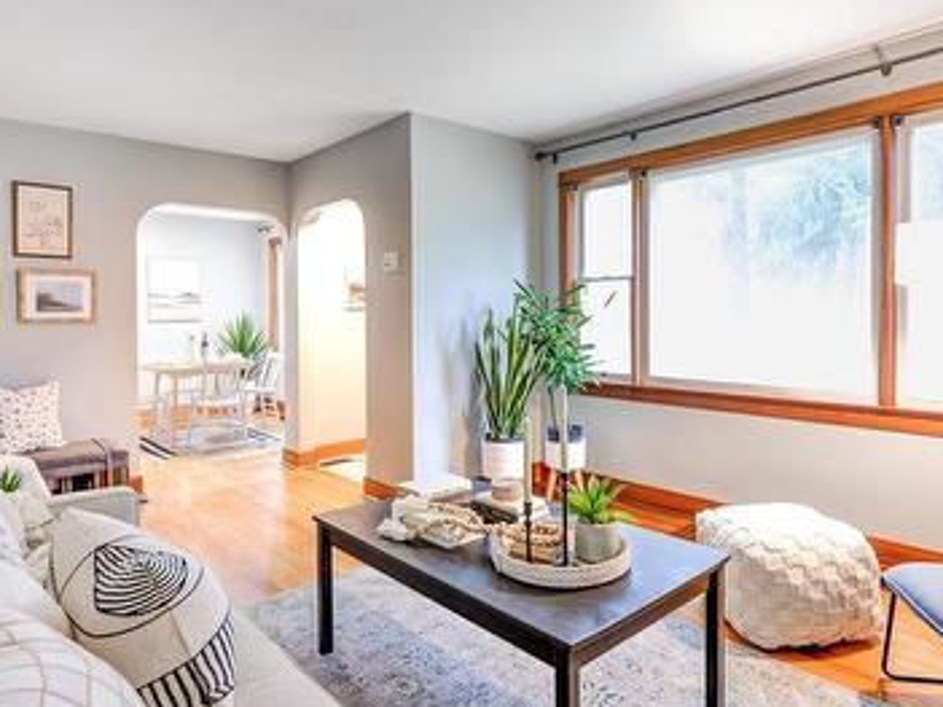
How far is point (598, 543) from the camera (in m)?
1.651
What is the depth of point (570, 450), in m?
2.811
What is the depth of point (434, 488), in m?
2.418
